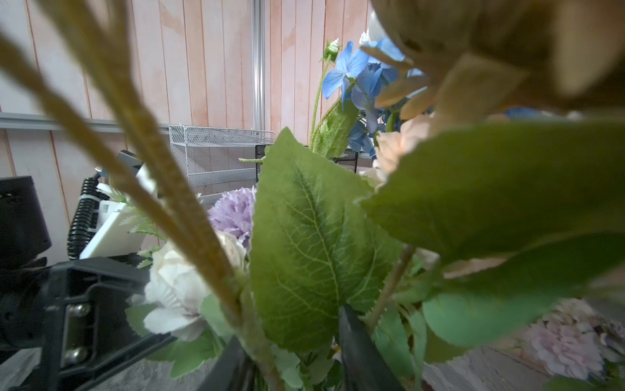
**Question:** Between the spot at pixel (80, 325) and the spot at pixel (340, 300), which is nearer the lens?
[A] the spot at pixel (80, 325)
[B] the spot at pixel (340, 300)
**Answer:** [B]

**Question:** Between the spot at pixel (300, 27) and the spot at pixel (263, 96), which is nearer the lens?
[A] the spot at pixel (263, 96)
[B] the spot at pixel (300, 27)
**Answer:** [B]

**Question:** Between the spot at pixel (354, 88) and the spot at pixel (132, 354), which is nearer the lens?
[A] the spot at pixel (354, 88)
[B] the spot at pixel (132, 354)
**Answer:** [B]

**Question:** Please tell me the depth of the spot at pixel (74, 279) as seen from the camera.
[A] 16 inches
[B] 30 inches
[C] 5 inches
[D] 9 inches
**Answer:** [C]

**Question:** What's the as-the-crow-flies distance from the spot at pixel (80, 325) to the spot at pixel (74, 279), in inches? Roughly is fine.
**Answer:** 1 inch

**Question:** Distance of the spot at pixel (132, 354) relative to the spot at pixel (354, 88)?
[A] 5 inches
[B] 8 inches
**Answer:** [B]

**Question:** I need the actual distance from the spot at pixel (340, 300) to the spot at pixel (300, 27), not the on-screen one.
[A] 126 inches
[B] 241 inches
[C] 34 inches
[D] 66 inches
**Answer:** [C]

